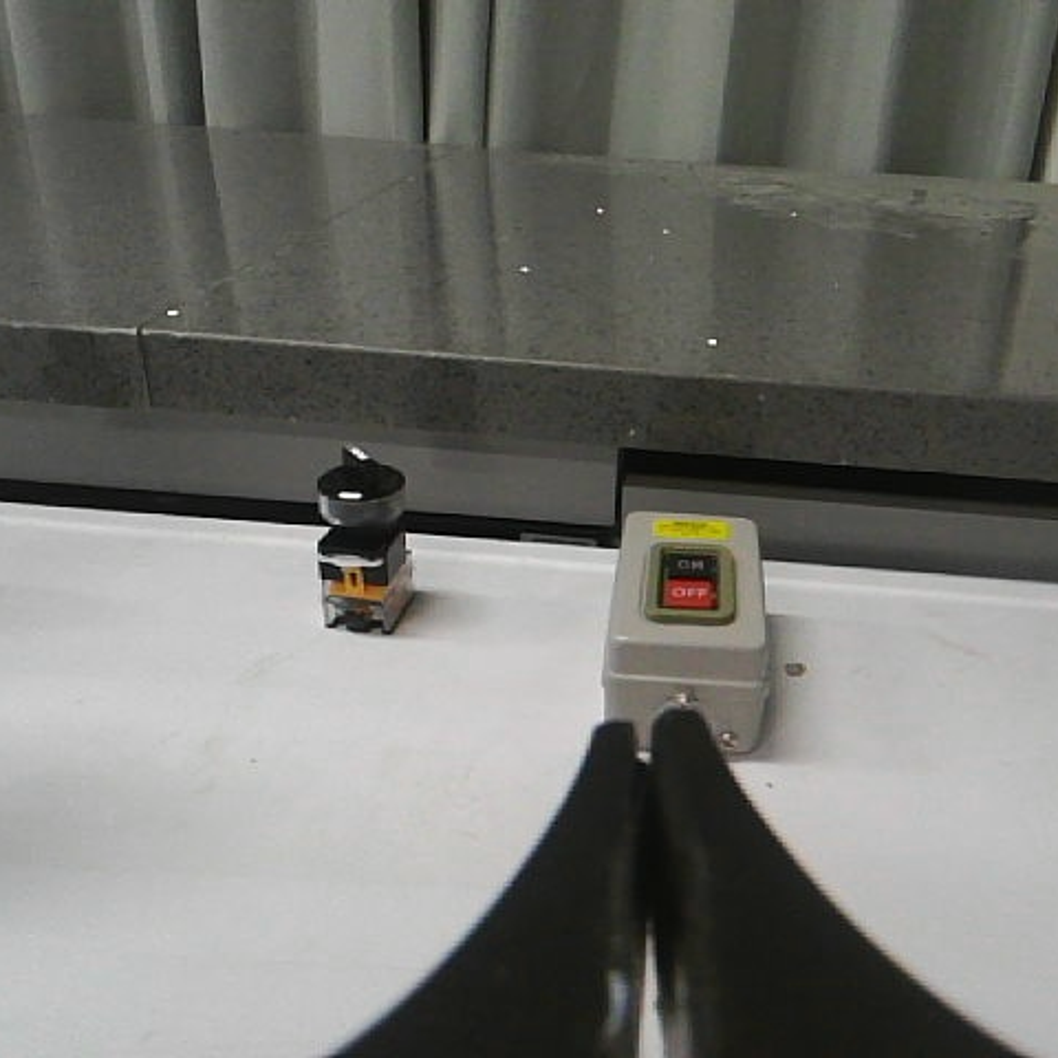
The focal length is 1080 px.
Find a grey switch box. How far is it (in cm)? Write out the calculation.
Position in the image: (686, 629)
Edges: (609, 626), (765, 637)
Apparent span = √((765 - 609)² + (637 - 626)²) = 156 px
True span ≈ 5.5 cm
Depth = focal length · true span / apparent span = 1080 · 5.5 / 156 = 38.1 cm
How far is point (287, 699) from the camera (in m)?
0.415
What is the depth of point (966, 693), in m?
0.440
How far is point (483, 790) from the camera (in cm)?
37.6
